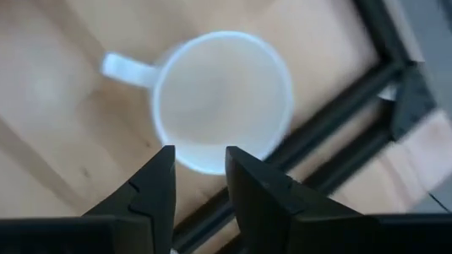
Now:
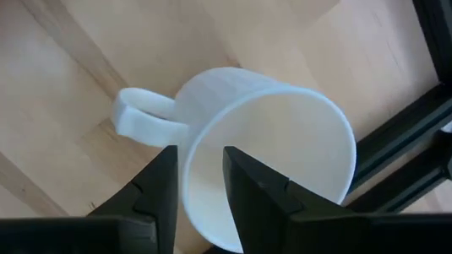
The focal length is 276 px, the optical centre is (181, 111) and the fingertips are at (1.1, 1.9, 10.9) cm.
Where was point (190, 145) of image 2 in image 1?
[155, 83]
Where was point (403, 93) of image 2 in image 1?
[349, 69]
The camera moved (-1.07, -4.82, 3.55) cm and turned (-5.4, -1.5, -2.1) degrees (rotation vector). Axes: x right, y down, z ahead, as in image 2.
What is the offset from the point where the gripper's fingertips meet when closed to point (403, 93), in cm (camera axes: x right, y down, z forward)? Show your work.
Same point in image 1: (349, 69)
Lens distortion: small
Corrected for the turn = (349, 69) rotated by (5.4, 1.5, 2.1) degrees = (364, 48)
Parallax in y = 48 − 93 = -45 px
Pixels from centre = 48 − 111 = -63 px
Depth = (focal length × move down − pixels from centre × move ahead) ÷ parallax = (276 × (-4.82) − (-63) × 3.55) ÷ (-45) = (-1330.32 − (-223.65)) ÷ (-45) = -1106.67 ÷ (-45) = 24.6 cm
Right of the camera ≈ 20.0 cm
Down from the camera ≈ -1.7 cm
Offset = (right, down, depth) − fingertips = (20.0, -1.7, 24.6) − (1.1, 1.9, 10.9) = (18.9, -3.6, 13.7) cm
Between the fingers? no
